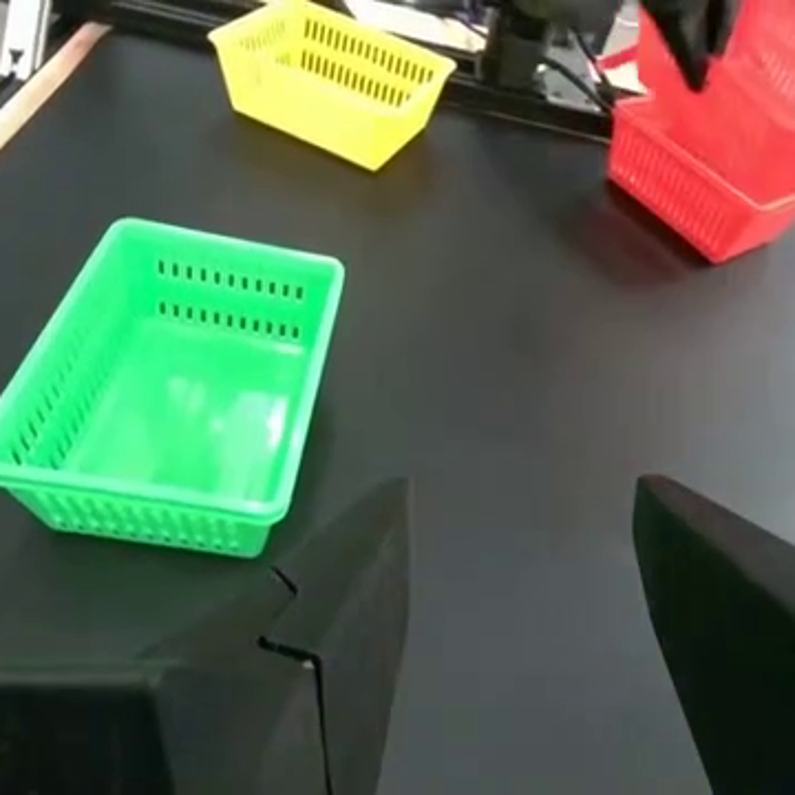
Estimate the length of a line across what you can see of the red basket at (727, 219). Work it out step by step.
True size ≈ 14.8 cm
Opposite edges: (610, 148), (785, 227)
Apparent size = sqrt((785 - 610)^2 + (227 - 148)^2) = 192 px
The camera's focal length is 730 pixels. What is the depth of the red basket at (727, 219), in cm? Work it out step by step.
Distance = focal length * true size / apparent size = 730 * 14.8 / 192 = 56.3 cm
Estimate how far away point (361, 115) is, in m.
0.502
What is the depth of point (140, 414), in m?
0.343
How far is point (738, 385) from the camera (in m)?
0.465
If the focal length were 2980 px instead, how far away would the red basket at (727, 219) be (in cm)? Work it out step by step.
Distance = focal length * true size / apparent size = 2980 * 14.8 / 192 = 229.7 cm
